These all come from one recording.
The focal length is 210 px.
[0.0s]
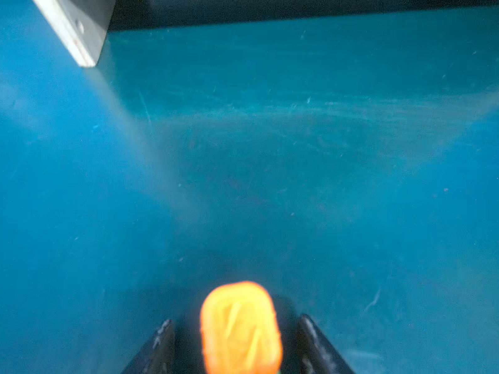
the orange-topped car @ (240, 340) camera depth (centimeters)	7
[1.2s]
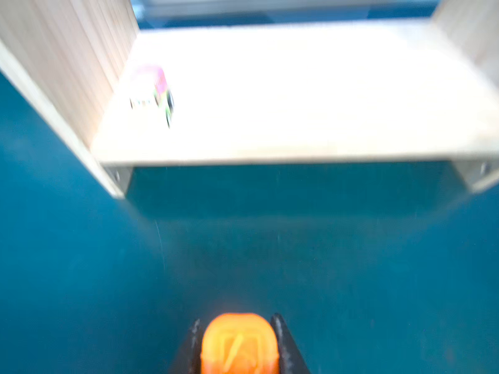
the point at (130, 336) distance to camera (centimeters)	15
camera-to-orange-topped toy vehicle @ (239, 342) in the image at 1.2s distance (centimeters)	6
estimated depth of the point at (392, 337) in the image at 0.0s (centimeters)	10
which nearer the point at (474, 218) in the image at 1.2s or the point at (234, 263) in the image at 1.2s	point at (234, 263) in the image at 1.2s
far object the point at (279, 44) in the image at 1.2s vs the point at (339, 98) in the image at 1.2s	point at (279, 44) in the image at 1.2s
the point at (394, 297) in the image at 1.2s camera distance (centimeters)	18
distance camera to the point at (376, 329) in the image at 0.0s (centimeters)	10
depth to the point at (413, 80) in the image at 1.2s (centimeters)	24
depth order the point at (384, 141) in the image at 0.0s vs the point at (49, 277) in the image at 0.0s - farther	point at (384, 141) in the image at 0.0s
